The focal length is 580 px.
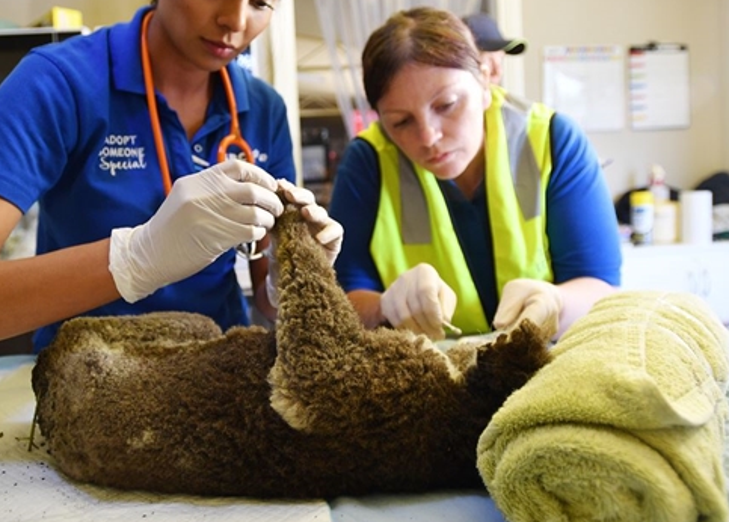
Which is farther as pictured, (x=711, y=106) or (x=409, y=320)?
(x=711, y=106)

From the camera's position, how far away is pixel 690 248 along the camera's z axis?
2.65 meters

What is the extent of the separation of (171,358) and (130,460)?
0.11m

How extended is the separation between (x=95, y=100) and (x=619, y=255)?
102 cm

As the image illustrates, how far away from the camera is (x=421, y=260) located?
1255 millimetres

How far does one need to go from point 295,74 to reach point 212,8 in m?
1.90

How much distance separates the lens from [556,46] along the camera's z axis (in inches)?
115

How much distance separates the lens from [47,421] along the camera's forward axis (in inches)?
25.3

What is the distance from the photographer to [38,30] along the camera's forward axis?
6.73 ft

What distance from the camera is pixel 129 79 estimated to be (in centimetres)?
89

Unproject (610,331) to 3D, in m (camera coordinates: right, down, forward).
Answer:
(0.24, 0.07, 0.58)

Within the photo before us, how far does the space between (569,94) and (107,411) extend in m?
2.88

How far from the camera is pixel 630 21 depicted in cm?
298

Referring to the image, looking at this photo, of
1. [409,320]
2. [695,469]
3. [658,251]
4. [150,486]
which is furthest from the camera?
[658,251]

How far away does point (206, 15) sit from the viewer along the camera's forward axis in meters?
0.85

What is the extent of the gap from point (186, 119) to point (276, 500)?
0.68 metres

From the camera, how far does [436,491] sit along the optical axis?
1.97 feet

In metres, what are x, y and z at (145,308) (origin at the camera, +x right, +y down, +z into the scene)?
(-0.37, 0.08, 0.95)

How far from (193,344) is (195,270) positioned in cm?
11

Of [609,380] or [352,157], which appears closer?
[609,380]

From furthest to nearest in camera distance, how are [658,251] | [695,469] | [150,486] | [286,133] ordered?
[658,251], [286,133], [150,486], [695,469]

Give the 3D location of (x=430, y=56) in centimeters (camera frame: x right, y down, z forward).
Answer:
(12, -38, 106)

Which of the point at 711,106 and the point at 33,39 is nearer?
the point at 33,39
